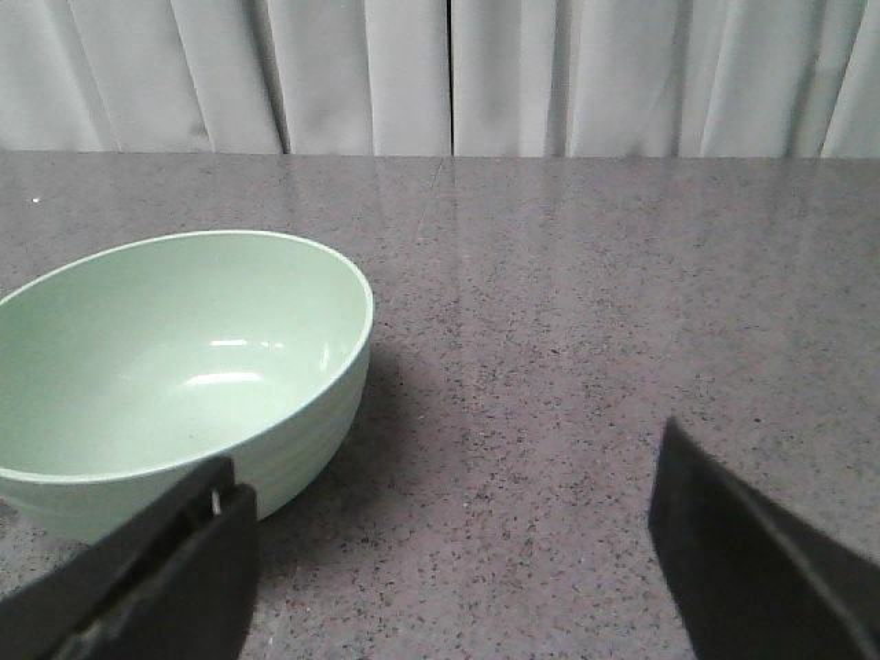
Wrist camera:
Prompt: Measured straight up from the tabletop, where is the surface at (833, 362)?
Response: ~0.0 inches.

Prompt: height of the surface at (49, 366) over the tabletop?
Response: ~2.3 inches.

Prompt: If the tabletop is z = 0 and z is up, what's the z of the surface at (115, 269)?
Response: ~3.5 inches.

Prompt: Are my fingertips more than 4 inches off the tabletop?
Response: Yes.

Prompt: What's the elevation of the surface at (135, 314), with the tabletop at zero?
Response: ~2.4 inches.

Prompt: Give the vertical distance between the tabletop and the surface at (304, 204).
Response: ~0.0 inches.

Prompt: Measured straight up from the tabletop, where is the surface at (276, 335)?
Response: ~1.5 inches.

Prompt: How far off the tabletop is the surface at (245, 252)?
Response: ~3.4 inches.

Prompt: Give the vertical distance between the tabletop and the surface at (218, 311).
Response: ~2.1 inches.

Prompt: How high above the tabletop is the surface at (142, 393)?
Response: ~0.9 inches.

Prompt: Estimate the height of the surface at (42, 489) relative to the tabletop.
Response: ~3.7 inches.

